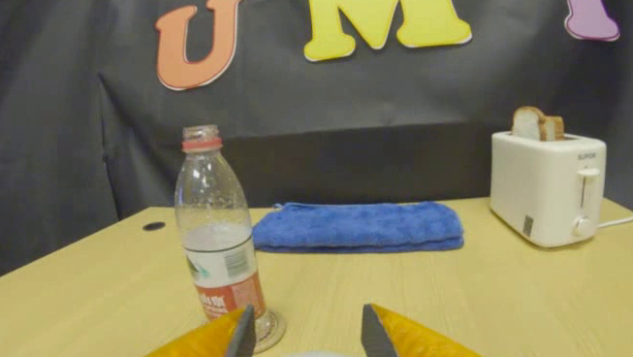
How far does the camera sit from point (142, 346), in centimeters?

23.9 centimeters.

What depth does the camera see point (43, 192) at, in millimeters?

700 millimeters.

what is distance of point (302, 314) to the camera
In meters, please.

0.307 meters.

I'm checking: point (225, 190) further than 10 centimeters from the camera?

Yes.

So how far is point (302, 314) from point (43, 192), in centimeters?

94.5 centimeters.

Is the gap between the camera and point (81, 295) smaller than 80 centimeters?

Yes.

